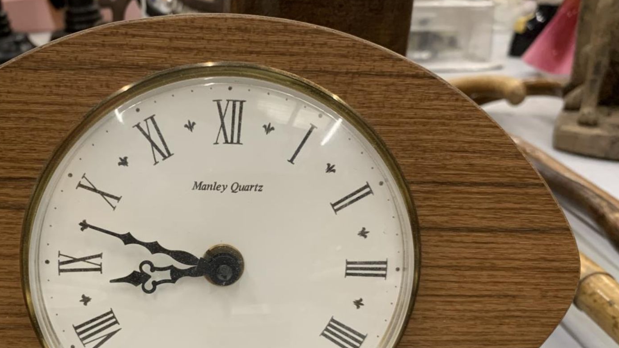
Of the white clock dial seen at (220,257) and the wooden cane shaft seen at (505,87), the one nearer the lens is the white clock dial.
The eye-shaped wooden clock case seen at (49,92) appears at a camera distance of 10 inches.
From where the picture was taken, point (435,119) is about 10 inches away.
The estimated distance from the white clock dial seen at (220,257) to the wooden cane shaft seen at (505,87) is 13 inches.
